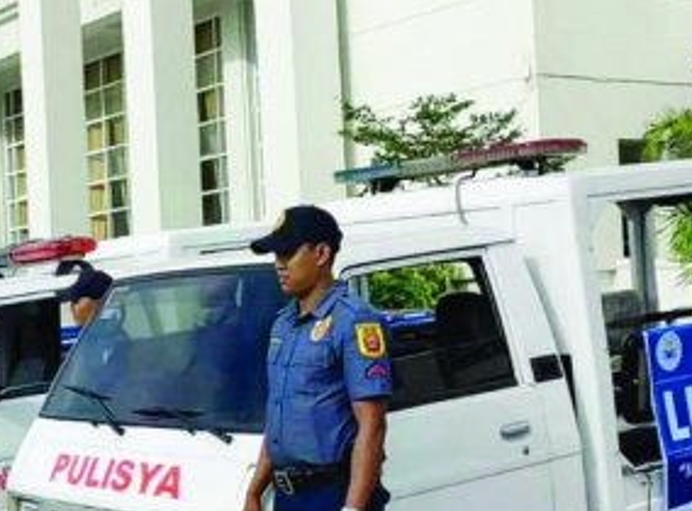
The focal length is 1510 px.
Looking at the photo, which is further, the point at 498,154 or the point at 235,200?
the point at 235,200

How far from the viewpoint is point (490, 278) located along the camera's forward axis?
583cm

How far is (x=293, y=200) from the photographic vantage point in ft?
55.9

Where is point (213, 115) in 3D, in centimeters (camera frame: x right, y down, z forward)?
(-216, -228, 2444)

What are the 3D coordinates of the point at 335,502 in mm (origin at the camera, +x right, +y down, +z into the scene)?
(-36, 746, 4589)

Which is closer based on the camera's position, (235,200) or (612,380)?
(612,380)

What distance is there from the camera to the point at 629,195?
6277 mm

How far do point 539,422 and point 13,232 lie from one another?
26.3 meters

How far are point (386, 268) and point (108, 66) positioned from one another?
22981 millimetres

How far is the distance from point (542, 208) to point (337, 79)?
12280mm

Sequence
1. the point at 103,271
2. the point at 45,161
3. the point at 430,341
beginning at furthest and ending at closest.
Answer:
the point at 45,161
the point at 103,271
the point at 430,341

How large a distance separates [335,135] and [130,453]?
12611 mm

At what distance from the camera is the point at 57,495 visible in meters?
5.68

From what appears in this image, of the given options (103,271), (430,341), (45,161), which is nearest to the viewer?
(430,341)

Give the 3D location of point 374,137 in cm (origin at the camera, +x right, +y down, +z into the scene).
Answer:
(28, -120, 1546)

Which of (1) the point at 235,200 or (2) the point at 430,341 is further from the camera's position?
(1) the point at 235,200

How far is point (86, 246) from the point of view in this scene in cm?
840

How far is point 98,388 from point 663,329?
2.28 m

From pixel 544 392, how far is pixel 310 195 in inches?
463

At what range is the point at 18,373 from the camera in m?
7.76

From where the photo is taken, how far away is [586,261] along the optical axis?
19.3 ft

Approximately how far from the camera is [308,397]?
464cm

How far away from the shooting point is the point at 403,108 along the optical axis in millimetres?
17698
